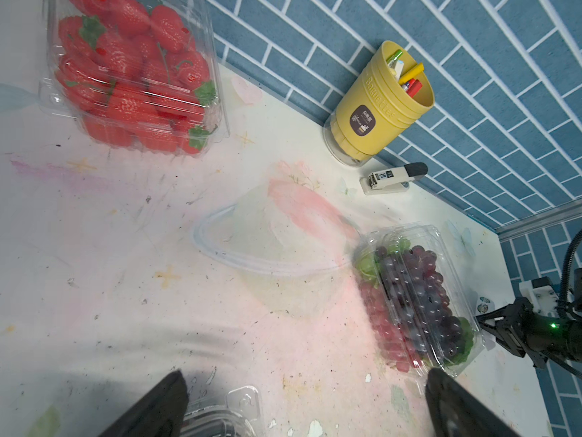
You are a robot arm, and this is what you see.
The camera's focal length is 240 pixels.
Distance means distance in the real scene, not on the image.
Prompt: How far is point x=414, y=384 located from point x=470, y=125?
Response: 462 mm.

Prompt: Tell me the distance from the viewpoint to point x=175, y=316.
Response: 246 mm.

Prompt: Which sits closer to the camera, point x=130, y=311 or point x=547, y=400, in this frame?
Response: Point x=130, y=311.

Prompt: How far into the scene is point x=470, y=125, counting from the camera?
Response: 476 mm.

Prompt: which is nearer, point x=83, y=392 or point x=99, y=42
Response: Point x=83, y=392.

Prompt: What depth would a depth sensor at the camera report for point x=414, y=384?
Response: 350 mm.

